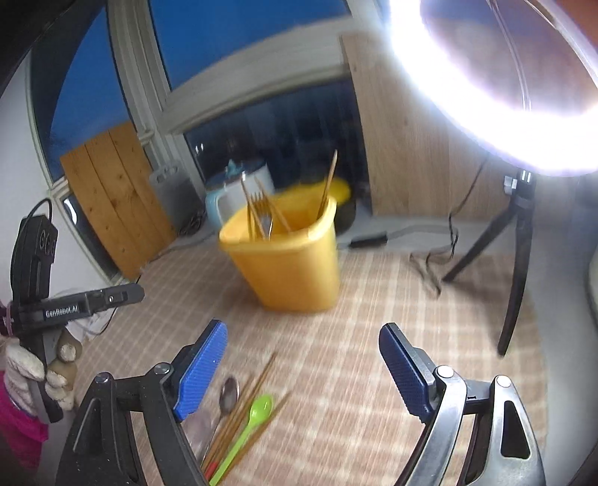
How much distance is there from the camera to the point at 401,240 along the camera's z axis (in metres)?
0.41

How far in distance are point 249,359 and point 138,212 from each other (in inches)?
22.82

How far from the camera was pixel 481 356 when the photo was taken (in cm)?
19.9

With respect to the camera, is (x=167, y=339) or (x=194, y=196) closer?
(x=167, y=339)

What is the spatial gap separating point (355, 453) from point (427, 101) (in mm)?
543

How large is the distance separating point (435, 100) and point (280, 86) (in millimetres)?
350

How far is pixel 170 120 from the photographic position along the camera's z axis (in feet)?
1.82

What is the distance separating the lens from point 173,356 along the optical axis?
1.055 feet

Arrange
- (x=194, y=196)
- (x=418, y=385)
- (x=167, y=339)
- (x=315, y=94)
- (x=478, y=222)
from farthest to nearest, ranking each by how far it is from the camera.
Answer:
(x=194, y=196) → (x=315, y=94) → (x=478, y=222) → (x=167, y=339) → (x=418, y=385)

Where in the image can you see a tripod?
[516, 269]

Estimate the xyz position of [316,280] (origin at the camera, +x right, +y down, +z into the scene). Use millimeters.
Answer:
(19, 25, 281)

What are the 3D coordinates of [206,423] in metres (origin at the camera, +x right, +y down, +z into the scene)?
(-0.123, 0.212, 0.224)

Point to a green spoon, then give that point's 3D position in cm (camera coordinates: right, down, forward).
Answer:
(254, 415), at (-5.4, 18.2, 22.1)

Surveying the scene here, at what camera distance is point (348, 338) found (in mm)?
285

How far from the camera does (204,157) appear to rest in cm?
70.1

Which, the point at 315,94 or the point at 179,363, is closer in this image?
the point at 179,363

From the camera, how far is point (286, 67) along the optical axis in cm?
37.8

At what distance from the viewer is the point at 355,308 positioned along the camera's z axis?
319mm

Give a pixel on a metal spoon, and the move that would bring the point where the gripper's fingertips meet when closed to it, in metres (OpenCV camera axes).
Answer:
[229, 391], offset (-0.093, 0.132, 0.122)

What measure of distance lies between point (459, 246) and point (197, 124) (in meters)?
0.79

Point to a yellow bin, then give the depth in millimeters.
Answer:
[288,258], 252 millimeters
